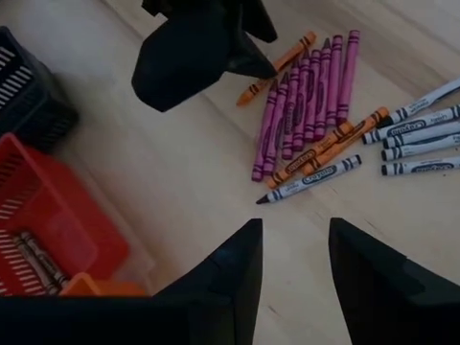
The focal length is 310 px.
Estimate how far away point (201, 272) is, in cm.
6.7
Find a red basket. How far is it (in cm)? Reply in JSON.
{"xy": [21, 192], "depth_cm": 31.1}
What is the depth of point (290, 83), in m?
0.27
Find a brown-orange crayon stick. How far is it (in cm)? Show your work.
Pixel: (368, 124)
Edge pixels: (303, 173), (387, 109)
Size in pixels = sqrt((387 - 303)^2 + (173 - 109)^2) = 106 px
Real size ≈ 8.3 cm
Depth = focal length * real size / size in pixels = 310 * 8.3 / 106 = 24.3 cm
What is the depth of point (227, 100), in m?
0.29
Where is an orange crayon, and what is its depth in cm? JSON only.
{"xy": [309, 38], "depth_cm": 27.7}
